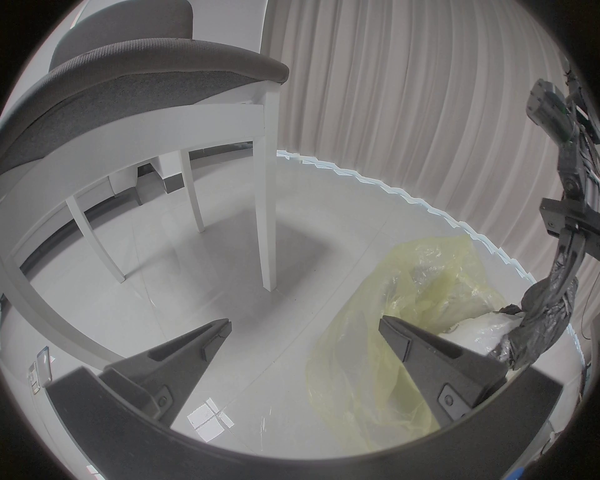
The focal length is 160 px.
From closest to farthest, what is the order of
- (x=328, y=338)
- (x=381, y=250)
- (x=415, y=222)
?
(x=328, y=338) → (x=381, y=250) → (x=415, y=222)

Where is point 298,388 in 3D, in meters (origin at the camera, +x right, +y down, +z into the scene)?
(-0.006, 0.286, 0.247)

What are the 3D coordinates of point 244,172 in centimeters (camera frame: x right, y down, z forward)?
(-41.5, -50.4, 109.2)

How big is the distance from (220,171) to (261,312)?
1136 millimetres

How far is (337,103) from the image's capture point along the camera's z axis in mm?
1079

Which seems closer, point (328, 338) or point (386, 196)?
point (328, 338)

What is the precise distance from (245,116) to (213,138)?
0.156 ft

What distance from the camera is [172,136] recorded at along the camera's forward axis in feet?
0.326

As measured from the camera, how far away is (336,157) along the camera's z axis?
131.9 centimetres

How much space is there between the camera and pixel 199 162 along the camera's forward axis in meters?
1.291

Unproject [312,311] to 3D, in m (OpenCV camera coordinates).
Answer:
(0.026, 0.172, 0.381)

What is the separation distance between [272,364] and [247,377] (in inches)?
2.22

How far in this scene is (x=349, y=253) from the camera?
55.3 cm

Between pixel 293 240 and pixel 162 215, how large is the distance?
655 millimetres

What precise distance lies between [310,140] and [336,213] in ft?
3.448

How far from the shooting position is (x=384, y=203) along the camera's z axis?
919 millimetres

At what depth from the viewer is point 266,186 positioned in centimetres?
23.4

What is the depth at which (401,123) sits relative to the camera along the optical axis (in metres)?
0.876

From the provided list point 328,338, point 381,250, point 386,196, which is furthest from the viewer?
point 386,196

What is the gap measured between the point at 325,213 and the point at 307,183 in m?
0.380

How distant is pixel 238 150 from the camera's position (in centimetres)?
171.7

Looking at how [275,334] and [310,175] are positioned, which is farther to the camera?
[310,175]

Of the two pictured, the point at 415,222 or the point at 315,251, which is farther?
the point at 415,222
